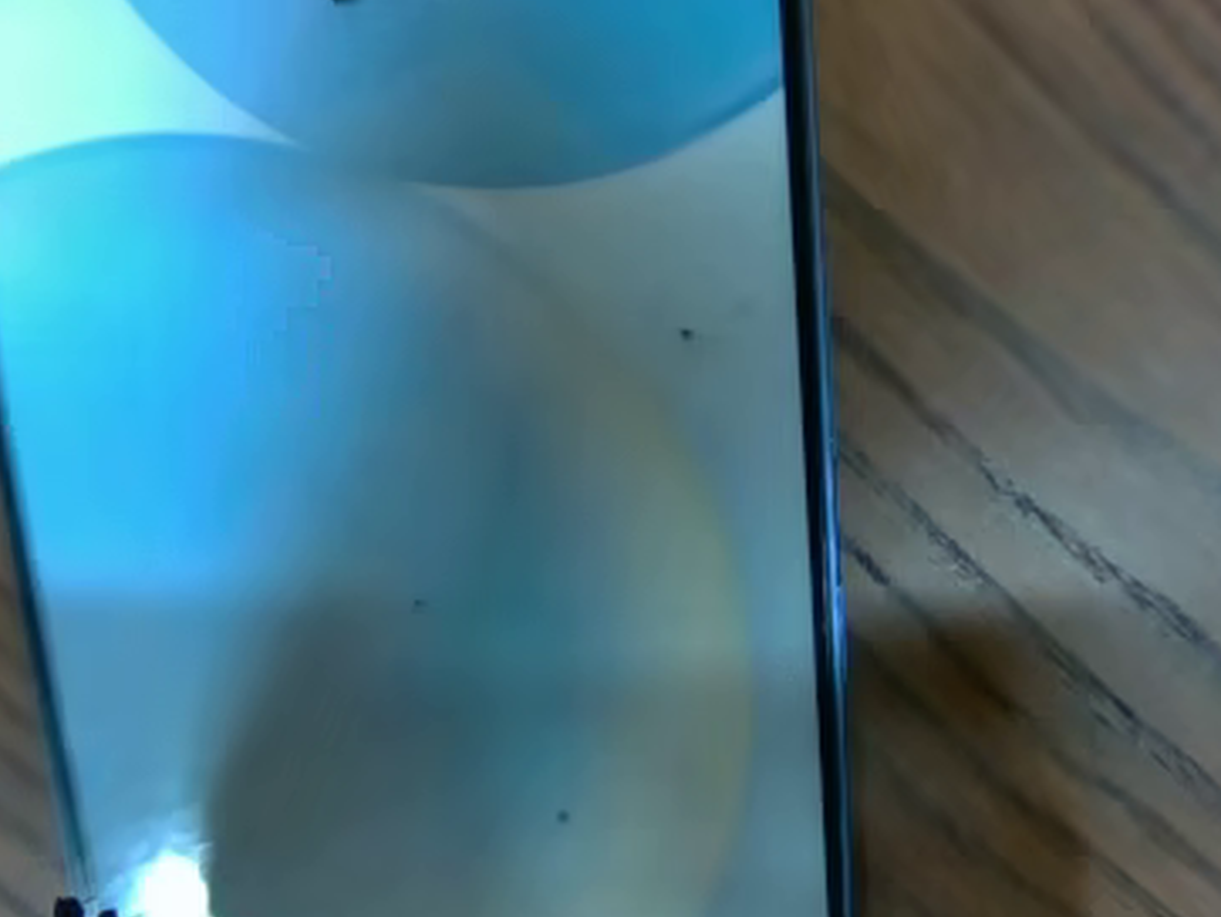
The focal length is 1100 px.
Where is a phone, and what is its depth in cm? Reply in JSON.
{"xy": [392, 241], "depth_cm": 10.0}
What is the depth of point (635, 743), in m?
0.108
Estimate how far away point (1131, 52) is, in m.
0.099
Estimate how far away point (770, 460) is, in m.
0.106
